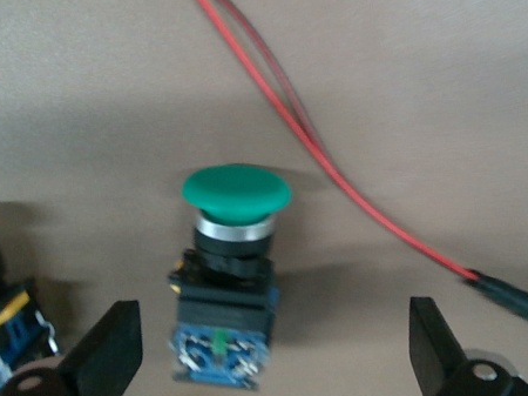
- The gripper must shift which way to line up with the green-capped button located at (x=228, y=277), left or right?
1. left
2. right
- 1. left
